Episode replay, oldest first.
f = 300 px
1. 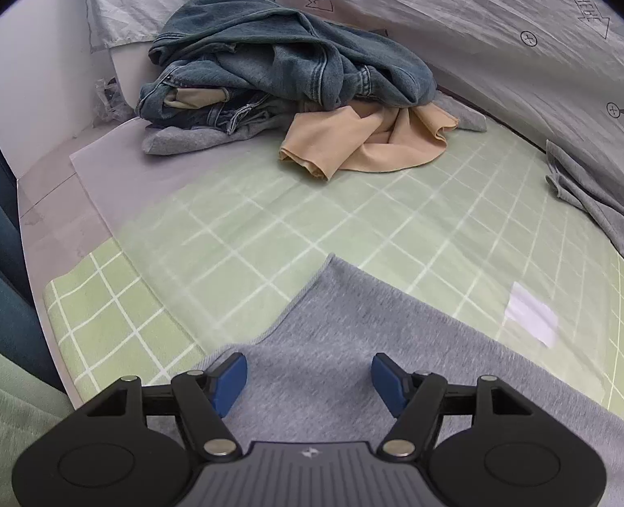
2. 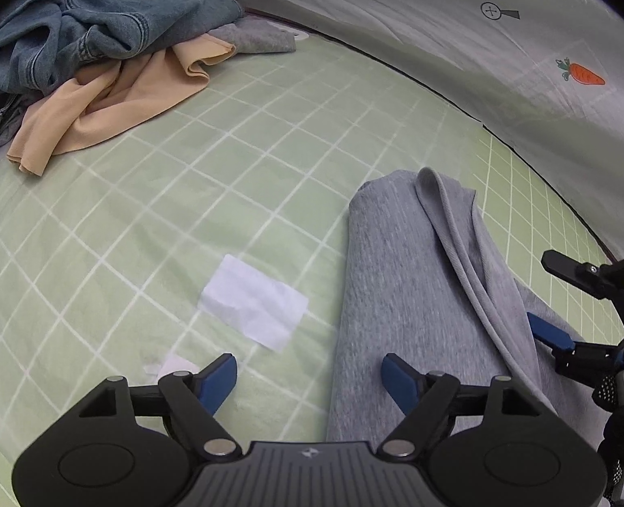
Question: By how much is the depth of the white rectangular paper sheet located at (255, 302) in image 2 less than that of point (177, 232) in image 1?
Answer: 6.1 centimetres.

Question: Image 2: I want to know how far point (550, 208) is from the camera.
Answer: 33.2 centimetres.

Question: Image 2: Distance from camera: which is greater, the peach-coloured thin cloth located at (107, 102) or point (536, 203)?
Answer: Point (536, 203).

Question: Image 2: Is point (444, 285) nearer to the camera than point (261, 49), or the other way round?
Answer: Point (444, 285).

